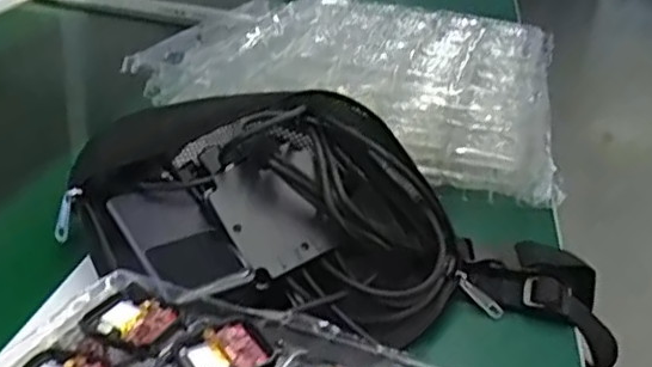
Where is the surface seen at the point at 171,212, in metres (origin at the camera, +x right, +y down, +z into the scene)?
(-0.102, 0.019, 0.480)

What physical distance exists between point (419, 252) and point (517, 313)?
84 millimetres

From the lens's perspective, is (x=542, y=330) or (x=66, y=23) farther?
(x=66, y=23)

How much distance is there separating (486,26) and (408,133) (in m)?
0.26

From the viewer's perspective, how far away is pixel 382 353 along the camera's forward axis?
1.159ft

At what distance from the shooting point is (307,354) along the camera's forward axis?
0.36m

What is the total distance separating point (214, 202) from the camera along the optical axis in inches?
18.04

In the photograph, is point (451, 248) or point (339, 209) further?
point (451, 248)

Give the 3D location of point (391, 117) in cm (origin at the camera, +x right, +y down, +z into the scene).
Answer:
(5.8, -5.8, 65.0)

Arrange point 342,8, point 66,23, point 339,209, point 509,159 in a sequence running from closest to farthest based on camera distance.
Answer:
point 339,209 → point 509,159 → point 342,8 → point 66,23

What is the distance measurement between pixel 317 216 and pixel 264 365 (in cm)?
13.6

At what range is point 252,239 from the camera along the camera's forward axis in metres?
0.45

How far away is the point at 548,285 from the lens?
1.698 feet

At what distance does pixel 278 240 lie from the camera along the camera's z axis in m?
0.45

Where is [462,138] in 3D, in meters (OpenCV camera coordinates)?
(0.125, -0.042, 0.670)

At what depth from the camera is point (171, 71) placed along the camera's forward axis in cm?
67.7

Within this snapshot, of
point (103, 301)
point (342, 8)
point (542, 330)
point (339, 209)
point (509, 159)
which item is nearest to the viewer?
point (103, 301)

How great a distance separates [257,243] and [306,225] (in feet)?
0.11

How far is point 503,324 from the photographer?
49.5cm

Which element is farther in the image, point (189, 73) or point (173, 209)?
point (189, 73)

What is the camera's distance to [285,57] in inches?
25.96

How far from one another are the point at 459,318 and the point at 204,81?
1.051 ft

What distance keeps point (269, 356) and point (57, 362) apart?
0.10 m
